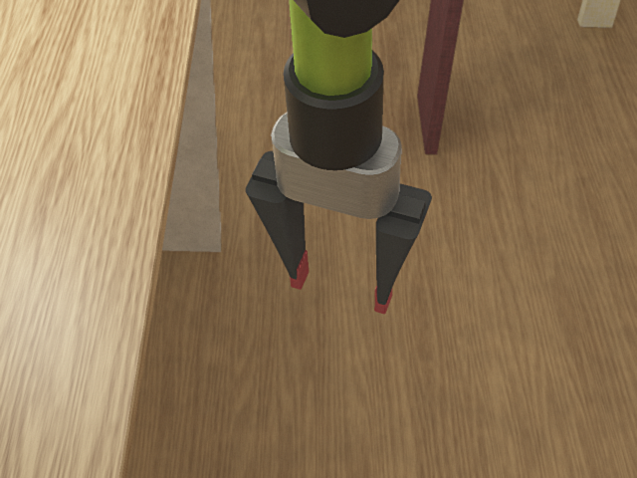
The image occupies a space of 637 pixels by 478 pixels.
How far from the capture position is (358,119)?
478 millimetres

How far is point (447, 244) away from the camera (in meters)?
2.037

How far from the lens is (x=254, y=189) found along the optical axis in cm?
57.0

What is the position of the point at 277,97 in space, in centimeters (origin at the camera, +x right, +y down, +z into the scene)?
(-10.7, -36.6, 239.0)

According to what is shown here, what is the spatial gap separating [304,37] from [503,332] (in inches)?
59.04

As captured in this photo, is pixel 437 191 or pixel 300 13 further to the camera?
pixel 437 191

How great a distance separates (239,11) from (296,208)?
7.164 ft

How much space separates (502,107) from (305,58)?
201.9cm

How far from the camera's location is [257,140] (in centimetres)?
226.1

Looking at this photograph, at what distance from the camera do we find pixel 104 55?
135.7cm

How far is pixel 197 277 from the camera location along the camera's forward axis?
1.938 m

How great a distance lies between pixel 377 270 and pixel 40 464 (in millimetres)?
459

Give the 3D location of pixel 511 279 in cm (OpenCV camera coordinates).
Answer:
(41.0, 8.6, 197.1)

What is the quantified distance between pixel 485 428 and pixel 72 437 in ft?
3.225

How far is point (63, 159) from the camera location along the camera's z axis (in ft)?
3.902

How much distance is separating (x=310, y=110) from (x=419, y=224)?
0.115 metres

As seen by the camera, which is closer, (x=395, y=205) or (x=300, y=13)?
(x=300, y=13)

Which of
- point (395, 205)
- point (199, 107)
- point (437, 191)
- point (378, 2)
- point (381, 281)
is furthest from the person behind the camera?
point (437, 191)

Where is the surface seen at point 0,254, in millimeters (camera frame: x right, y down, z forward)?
(-367, 18, 1068)

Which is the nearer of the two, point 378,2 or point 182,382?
point 378,2

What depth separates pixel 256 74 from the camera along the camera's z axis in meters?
2.457

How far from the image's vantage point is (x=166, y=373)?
1.760 m

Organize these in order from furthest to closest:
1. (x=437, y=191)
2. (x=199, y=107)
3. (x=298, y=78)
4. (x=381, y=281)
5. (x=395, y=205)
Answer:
(x=437, y=191), (x=199, y=107), (x=381, y=281), (x=395, y=205), (x=298, y=78)
